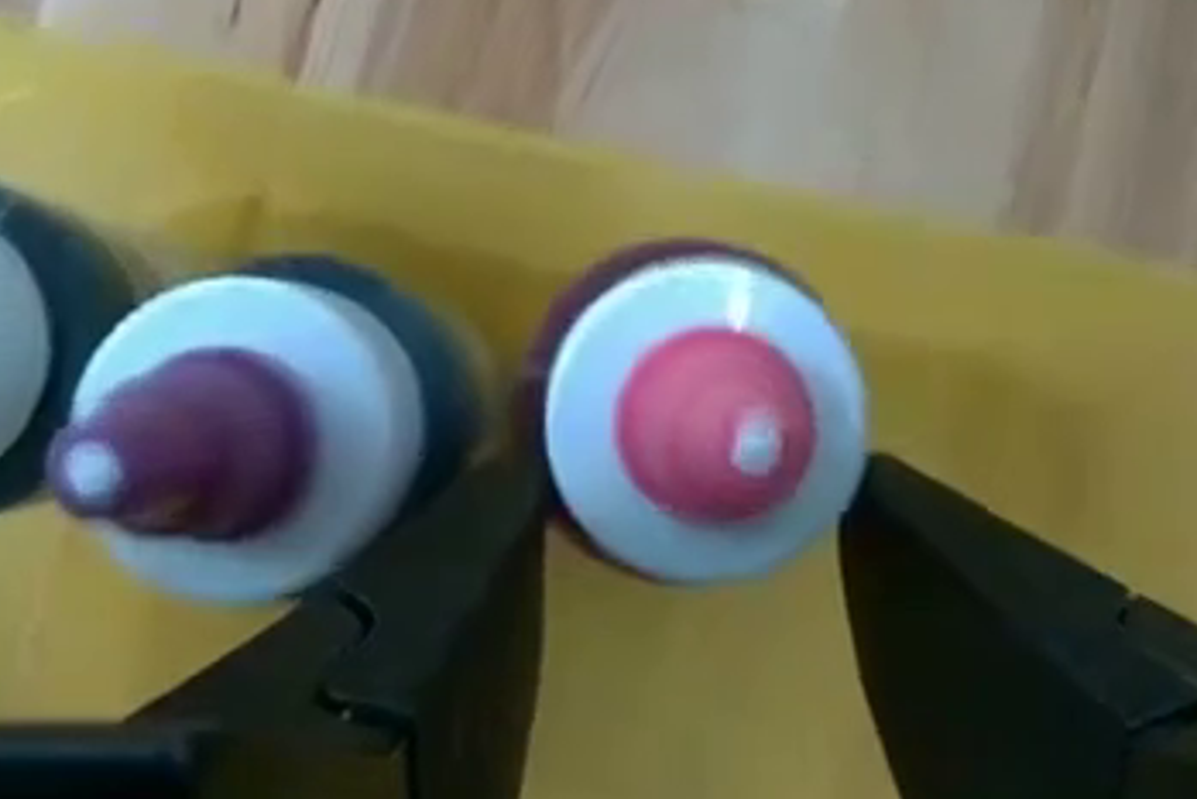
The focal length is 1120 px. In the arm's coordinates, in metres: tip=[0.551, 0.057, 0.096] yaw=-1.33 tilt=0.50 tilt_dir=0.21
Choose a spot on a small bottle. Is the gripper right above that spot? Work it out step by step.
Small bottle: pixel (697, 426)
Where the gripper would land: (715, 510)
Error right in the picture ≈ -0.004 m
Error up in the picture ≈ 0.006 m
Picture right, in the arm's axes = (cos(yaw), sin(yaw)) = (cos(-1.33), sin(-1.33)) = (0.238, -0.971)
Picture up, in the arm's axes = (-sin(yaw), cos(yaw)) = (0.971, 0.238)
Move = error right × picture right + error up × picture up = -0.004 × (0.238, -0.971) + 0.006 × (0.971, 0.238) = (0.005, 0.005) m
Goal = tip + move = (0.551, 0.057) + (0.005, 0.005) = (0.556, 0.062) m
Distance to move = √(0.005² + 0.005²) = 0.007 m
Lined up (within 0.02 m)? 0.007 < 0.02, so yes
